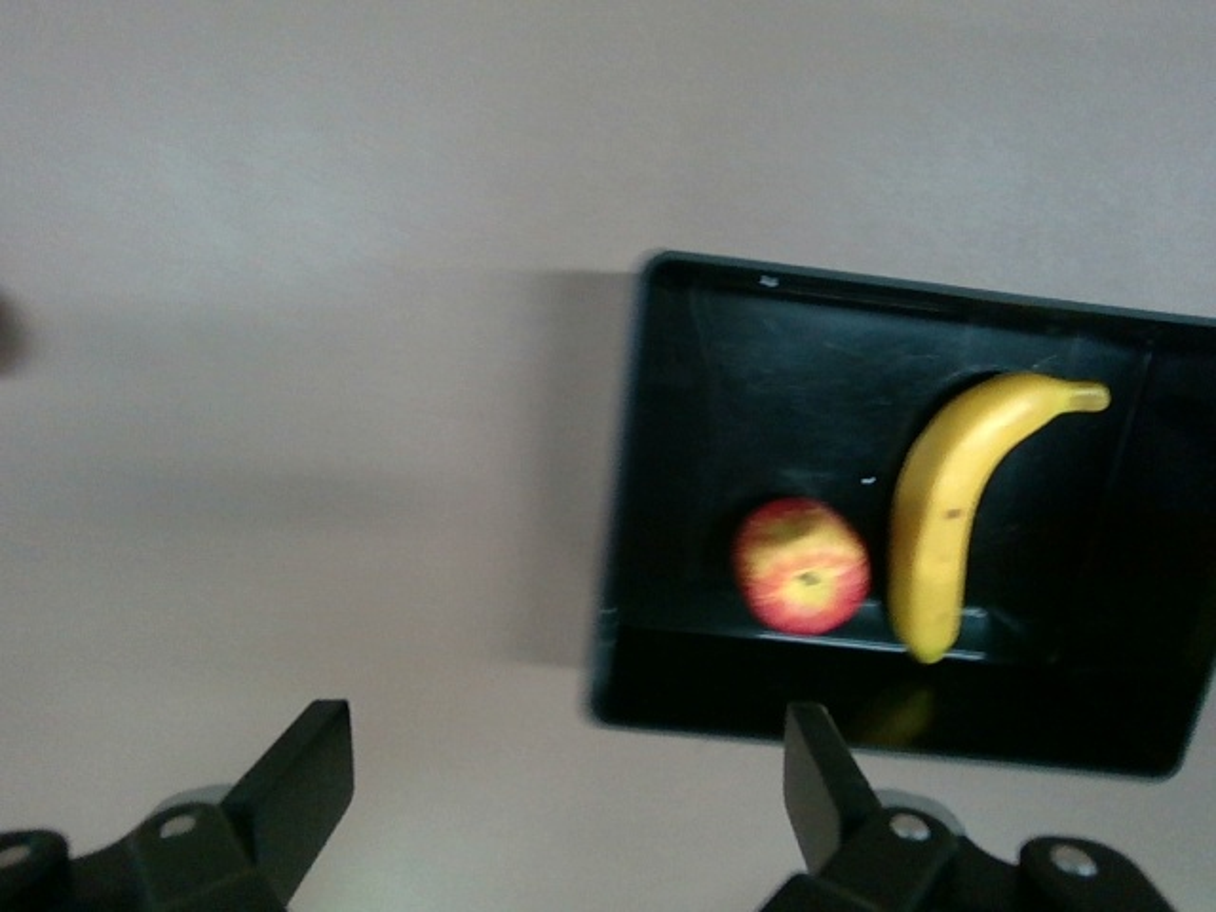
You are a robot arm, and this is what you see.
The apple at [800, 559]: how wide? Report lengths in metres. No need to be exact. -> 0.07 m.
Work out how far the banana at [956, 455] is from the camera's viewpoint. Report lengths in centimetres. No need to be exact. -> 41 cm.
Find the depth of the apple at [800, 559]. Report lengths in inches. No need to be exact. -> 15 in.
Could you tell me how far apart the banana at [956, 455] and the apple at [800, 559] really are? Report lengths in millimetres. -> 110 mm.
